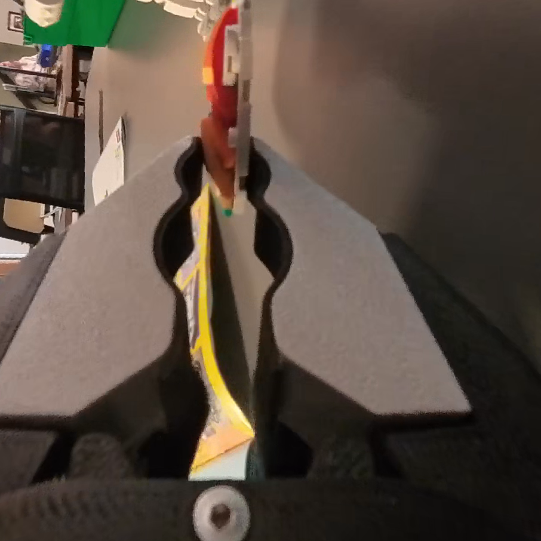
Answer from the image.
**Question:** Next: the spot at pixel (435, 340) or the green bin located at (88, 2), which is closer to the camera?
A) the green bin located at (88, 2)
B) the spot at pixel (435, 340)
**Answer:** B

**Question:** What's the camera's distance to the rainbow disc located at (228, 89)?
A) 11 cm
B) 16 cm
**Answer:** A

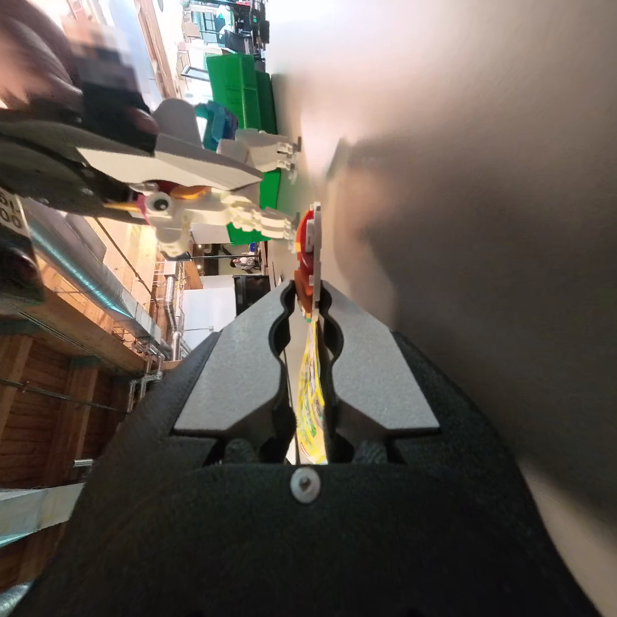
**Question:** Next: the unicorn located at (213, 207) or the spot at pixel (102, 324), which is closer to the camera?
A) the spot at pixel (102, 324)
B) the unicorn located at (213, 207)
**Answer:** B

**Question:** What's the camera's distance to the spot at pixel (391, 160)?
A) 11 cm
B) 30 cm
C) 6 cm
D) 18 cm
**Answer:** A

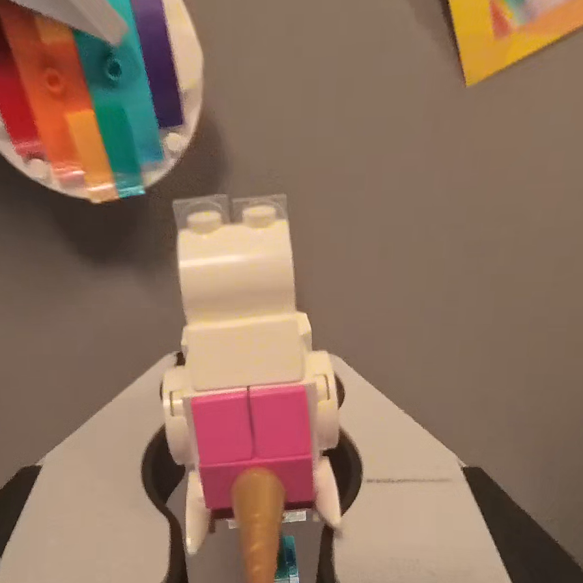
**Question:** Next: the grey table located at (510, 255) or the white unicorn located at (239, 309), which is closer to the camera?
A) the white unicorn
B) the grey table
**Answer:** A

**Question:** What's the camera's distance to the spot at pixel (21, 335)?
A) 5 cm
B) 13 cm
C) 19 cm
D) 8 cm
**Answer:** C

